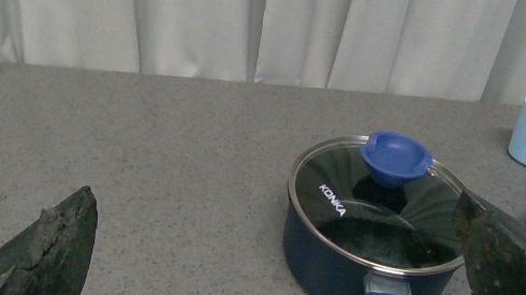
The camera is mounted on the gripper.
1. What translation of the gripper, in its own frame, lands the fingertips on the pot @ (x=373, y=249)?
100mm to the right, 185mm down, 163mm forward
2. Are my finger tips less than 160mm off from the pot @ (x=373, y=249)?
no
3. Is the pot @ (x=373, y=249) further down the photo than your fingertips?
yes
